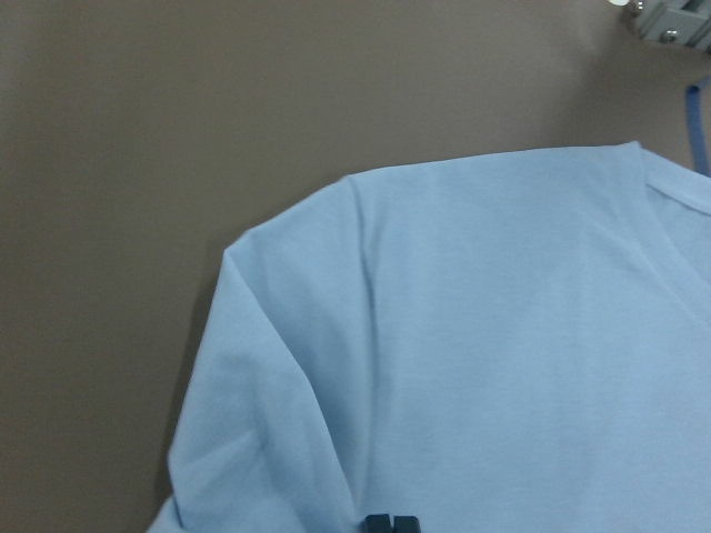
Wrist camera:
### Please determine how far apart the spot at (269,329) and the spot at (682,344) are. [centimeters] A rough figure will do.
19 cm

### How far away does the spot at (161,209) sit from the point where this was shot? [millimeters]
225 mm

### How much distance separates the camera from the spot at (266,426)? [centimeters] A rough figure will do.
19 cm

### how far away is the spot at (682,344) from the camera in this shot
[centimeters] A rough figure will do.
24 cm

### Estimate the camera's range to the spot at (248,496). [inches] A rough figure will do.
7 in

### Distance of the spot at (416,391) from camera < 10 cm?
no

